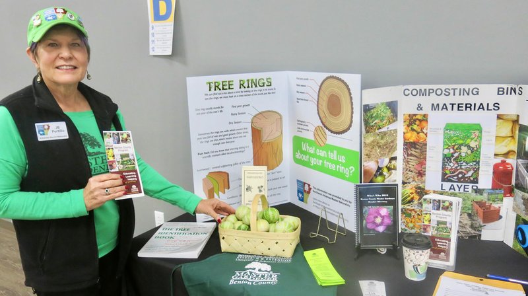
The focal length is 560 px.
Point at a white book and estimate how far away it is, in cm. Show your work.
Location: (178, 240)
Endpoints: (137, 252), (214, 230)
Apparent size = √((214 - 137)² + (252 - 230)²) = 80 px
Real size ≈ 28.7 cm
Depth = focal length × real size / apparent size = 560 × 28.7 / 80 = 200.9 cm
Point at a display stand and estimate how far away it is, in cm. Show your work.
Location: (379, 250)
Endpoints: (356, 251), (398, 250)
Apparent size = √((398 - 356)² + (251 - 250)²) = 42 px
Real size ≈ 14.2 cm
Depth = focal length × real size / apparent size = 560 × 14.2 / 42 = 189.3 cm
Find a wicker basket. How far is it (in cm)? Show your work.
Location: (259, 238)
Endpoints: (220, 235), (298, 240)
Apparent size = √((298 - 220)² + (240 - 235)²) = 78 px
Real size ≈ 25.7 cm
Depth = focal length × real size / apparent size = 560 × 25.7 / 78 = 184.5 cm
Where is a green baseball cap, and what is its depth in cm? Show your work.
Location: (51, 21)
Endpoints: (28, 28), (78, 16)
Apparent size = √((78 - 28)² + (28 - 16)²) = 51 px
Real size ≈ 16.3 cm
Depth = focal length × real size / apparent size = 560 × 16.3 / 51 = 179.0 cm
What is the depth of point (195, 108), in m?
2.119
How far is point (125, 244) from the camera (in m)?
1.929
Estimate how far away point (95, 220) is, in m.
1.855
